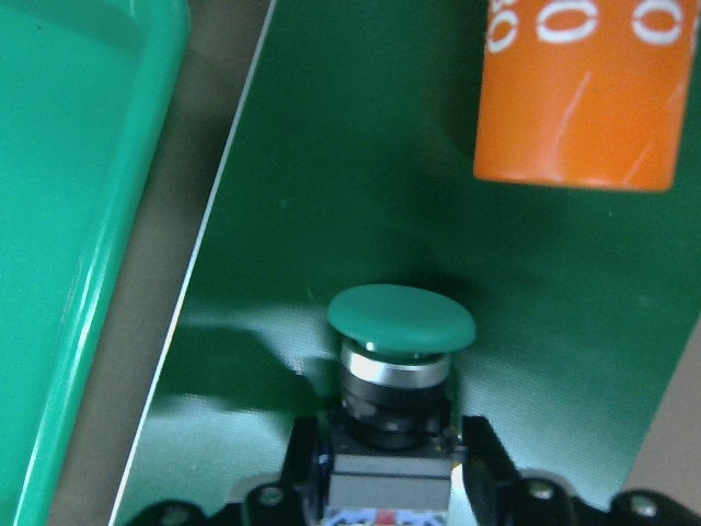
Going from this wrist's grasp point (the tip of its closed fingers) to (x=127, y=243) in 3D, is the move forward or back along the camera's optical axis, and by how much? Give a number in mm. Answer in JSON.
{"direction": "forward", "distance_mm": 26}

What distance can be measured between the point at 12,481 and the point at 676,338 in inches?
10.23

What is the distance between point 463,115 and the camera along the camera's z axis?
0.458 ft

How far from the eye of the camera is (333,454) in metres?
0.123

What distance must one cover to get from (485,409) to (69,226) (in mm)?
169

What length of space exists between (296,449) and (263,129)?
83 mm

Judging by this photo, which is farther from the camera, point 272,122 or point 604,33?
point 272,122

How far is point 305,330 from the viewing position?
146 mm

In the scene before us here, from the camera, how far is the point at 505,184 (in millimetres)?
144

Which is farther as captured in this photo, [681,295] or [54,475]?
[54,475]

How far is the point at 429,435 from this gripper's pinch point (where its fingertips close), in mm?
36

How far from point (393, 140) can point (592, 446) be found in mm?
113

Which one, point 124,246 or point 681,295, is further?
point 124,246

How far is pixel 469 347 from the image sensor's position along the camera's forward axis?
0.151 m

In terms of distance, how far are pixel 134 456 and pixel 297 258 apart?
76mm

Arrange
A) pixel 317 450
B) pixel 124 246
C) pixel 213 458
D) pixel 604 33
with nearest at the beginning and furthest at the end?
pixel 604 33, pixel 317 450, pixel 213 458, pixel 124 246

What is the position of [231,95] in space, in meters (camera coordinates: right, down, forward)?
(-0.047, -0.065, 0.199)

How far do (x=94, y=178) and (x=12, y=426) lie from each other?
0.110 m

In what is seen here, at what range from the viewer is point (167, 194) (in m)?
0.203

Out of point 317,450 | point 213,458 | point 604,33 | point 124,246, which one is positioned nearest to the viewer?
point 604,33

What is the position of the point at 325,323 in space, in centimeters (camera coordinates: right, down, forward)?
(-0.8, 1.7, 14.6)

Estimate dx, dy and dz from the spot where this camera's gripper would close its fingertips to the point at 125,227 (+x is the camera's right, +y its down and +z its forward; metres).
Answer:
(-0.093, -0.070, 0.022)

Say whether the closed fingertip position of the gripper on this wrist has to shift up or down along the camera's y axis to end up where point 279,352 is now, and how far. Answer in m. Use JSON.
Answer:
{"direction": "up", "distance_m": 0.032}

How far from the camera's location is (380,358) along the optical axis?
0.126 metres

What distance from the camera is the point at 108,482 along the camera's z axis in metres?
0.221

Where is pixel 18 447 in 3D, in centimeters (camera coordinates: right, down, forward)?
(-14.1, 7.8, 21.3)

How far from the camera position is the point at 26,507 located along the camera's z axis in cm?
19.3
